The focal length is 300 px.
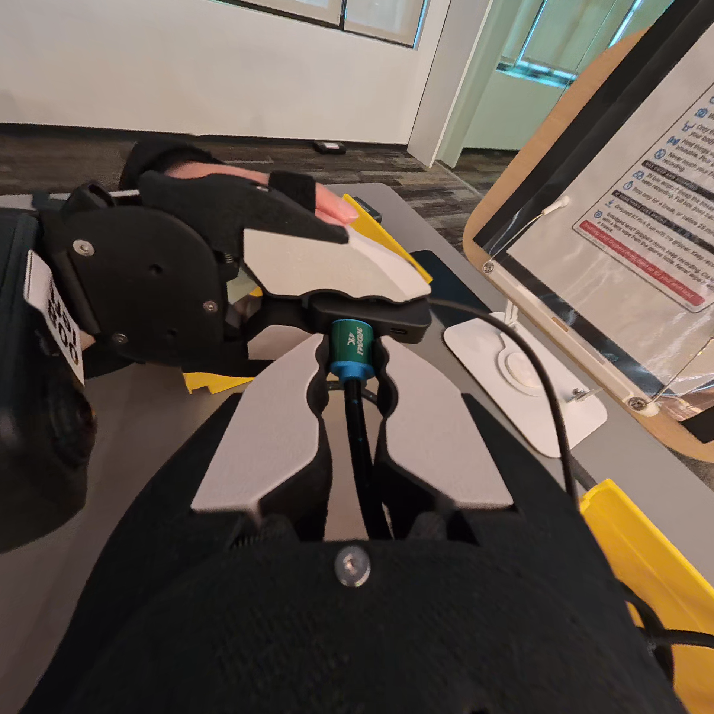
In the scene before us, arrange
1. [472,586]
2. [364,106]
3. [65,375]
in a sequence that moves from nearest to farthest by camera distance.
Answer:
[472,586] < [65,375] < [364,106]

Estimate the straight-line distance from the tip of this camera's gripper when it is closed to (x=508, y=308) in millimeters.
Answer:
355

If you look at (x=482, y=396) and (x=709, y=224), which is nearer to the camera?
(x=709, y=224)

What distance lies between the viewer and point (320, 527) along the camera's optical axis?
275 millimetres

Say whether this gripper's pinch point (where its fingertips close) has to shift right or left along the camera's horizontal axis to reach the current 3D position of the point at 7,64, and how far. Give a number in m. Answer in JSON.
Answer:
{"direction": "left", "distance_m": 1.887}

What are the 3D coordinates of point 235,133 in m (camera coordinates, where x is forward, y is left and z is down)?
(2.366, 0.956, -1.764)

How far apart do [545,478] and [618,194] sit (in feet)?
1.10

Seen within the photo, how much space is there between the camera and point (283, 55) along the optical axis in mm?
2167

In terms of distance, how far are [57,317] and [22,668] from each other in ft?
0.86

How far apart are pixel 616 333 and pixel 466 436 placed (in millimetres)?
293

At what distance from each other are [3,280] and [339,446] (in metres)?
0.28

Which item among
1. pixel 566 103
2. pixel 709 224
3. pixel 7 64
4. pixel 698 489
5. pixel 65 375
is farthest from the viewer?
pixel 7 64

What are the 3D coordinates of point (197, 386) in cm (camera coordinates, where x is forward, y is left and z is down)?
(30.1, 16.0, 3.0)

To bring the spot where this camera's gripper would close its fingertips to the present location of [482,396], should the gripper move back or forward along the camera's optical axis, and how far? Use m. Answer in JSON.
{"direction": "forward", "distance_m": 0.267}

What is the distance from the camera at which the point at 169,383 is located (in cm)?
33.0

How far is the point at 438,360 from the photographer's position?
1.426ft

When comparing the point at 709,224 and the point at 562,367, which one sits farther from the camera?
the point at 562,367

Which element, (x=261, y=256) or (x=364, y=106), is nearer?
(x=261, y=256)

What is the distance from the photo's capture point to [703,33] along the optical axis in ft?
0.76

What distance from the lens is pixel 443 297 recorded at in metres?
0.52

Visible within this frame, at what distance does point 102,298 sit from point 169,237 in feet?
0.13

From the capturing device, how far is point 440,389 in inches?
3.78

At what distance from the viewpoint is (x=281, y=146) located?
2.57 metres

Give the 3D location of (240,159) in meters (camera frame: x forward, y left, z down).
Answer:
(2.251, 0.876, -1.483)

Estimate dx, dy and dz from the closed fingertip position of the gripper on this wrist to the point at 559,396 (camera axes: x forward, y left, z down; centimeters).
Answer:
(28.5, -29.3, 6.4)

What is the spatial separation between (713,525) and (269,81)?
3.12 meters

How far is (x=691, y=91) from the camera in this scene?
0.24 m
